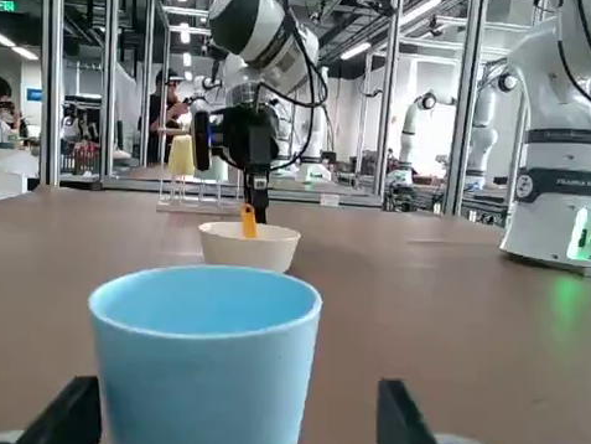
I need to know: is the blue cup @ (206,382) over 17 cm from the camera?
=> No
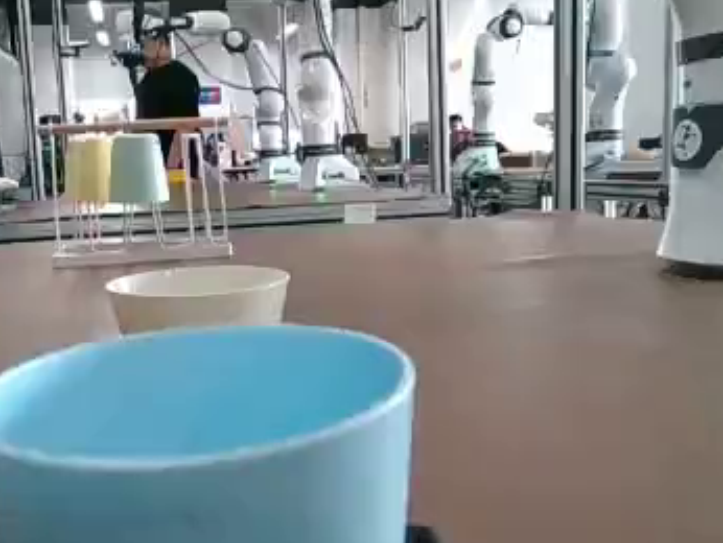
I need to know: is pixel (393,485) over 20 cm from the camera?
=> No
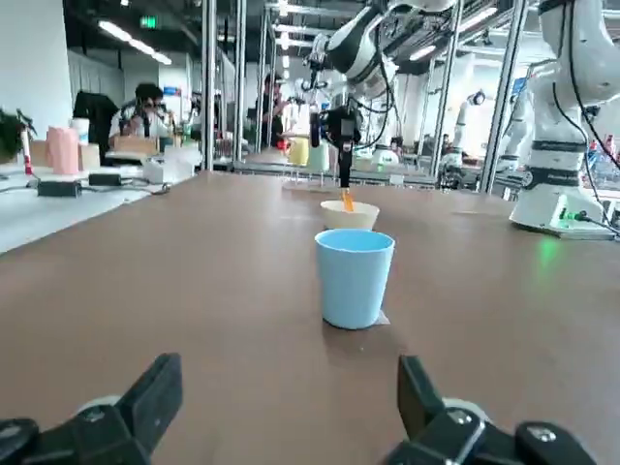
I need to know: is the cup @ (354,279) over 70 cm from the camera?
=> No
